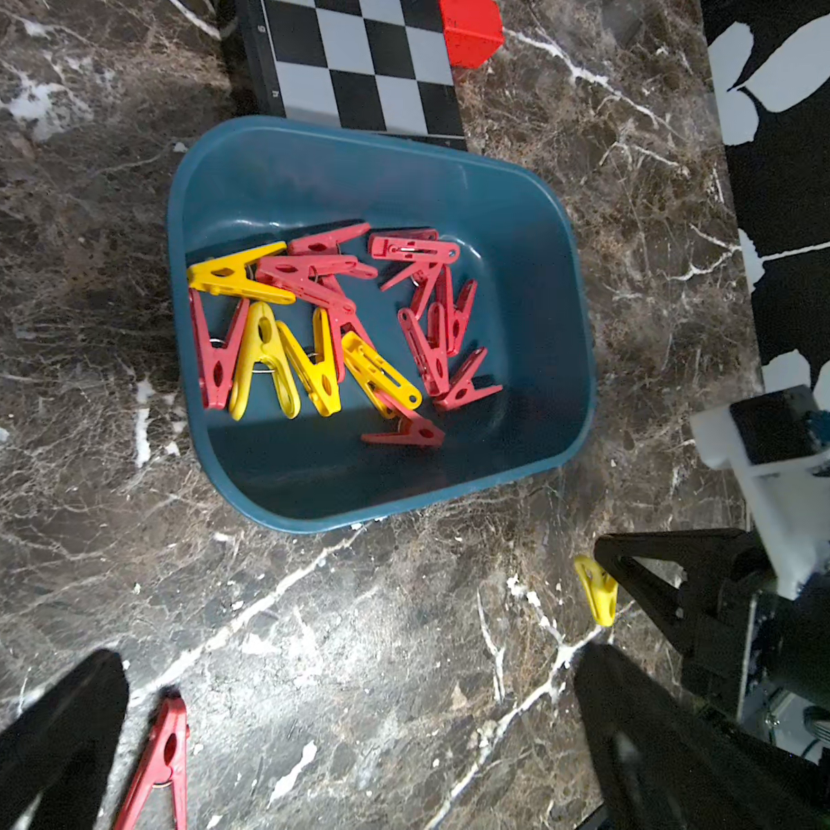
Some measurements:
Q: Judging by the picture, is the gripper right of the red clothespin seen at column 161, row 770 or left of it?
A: Right.
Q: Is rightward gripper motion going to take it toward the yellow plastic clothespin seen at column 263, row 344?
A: Nope.
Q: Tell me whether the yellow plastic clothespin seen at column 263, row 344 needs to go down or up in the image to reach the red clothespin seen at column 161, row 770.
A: Down.
